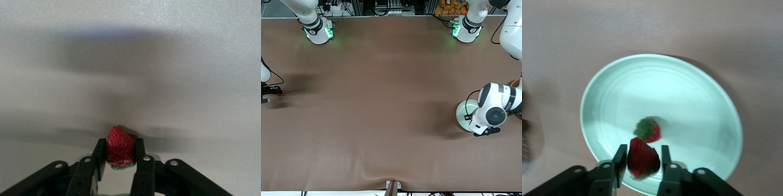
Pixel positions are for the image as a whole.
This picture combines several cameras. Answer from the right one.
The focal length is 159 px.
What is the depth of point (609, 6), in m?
0.177
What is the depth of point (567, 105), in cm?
24.7
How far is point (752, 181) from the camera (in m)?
0.204
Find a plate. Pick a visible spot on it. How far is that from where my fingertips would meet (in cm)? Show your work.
Where the fingertips would meet: pixel (643, 159), depth ~ 16.4 cm
Plate: pixel (685, 94), depth ~ 18.1 cm
Ahead = object depth - fingertip depth = 18.1 - 16.4 = 1.7 cm
Right of the fingertips ~ 4.6 cm
Down from the fingertips ~ -6.9 cm
Total distance = sqrt(ahead**2 + right**2 + down**2) = sqrt(1.7**2 + 4.6**2 + (-6.9)**2) = 8.5 cm
